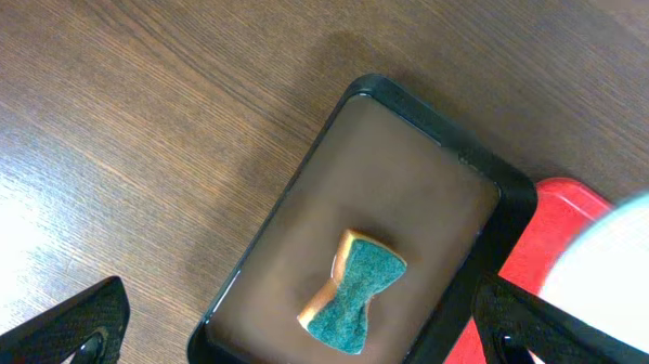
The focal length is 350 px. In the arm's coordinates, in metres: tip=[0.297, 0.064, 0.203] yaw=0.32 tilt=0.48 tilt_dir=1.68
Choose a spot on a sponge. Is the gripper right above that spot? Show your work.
Sponge: pixel (368, 267)
Going straight down, the gripper lands at: (277, 211)
Gap right in the picture: about 0.073 m
Gap up in the picture: about -0.042 m
Picture right, in the arm's axes = (cos(yaw), sin(yaw)) = (cos(0.32), sin(0.32)) = (0.949, 0.315)
Picture up, in the arm's axes = (-sin(yaw), cos(yaw)) = (-0.315, 0.949)
Move = gap right * picture right + gap up * picture up = 0.073 * (0.949, 0.315) + (-0.042) * (-0.315, 0.949) = (0.083, -0.017) m
Target = tip + move = (0.297, 0.064) + (0.083, -0.017) = (0.380, 0.047) m
Length of the move = sqrt(0.083^2 + (-0.017)^2) = 0.085 m
Lined up (within 0.02 m)? 0.085 >= 0.02, so no
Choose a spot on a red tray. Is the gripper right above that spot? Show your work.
Red tray: pixel (570, 207)
Going straight down, the gripper lands at: (277, 211)
Gap right in the picture: about 0.281 m
Gap up in the picture: about 0.003 m
Picture right, in the arm's axes = (cos(yaw), sin(yaw)) = (cos(0.32), sin(0.32)) = (0.949, 0.315)
Picture up, in the arm's axes = (-sin(yaw), cos(yaw)) = (-0.315, 0.949)
Move = gap right * picture right + gap up * picture up = 0.281 * (0.949, 0.315) + 0.003 * (-0.315, 0.949) = (0.266, 0.091) m
Target = tip + move = (0.297, 0.064) + (0.266, 0.091) = (0.563, 0.155) m
Length of the move = sqrt(0.266^2 + 0.091^2) = 0.281 m
Lined up (within 0.02 m)? 0.281 >= 0.02, so no
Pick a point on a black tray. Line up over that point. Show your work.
Black tray: pixel (436, 338)
Going straight down, the gripper lands at: (277, 211)
Gap right in the picture: about 0.141 m
Gap up in the picture: about -0.113 m
Picture right, in the arm's axes = (cos(yaw), sin(yaw)) = (cos(0.32), sin(0.32)) = (0.949, 0.315)
Picture up, in the arm's axes = (-sin(yaw), cos(yaw)) = (-0.315, 0.949)
Move = gap right * picture right + gap up * picture up = 0.141 * (0.949, 0.315) + (-0.113) * (-0.315, 0.949) = (0.169, -0.063) m
Target = tip + move = (0.297, 0.064) + (0.169, -0.063) = (0.466, 0.001) m
Length of the move = sqrt(0.169^2 + (-0.063)^2) = 0.180 m
Lined up already (within 0.02 m)? 0.180 >= 0.02, so no
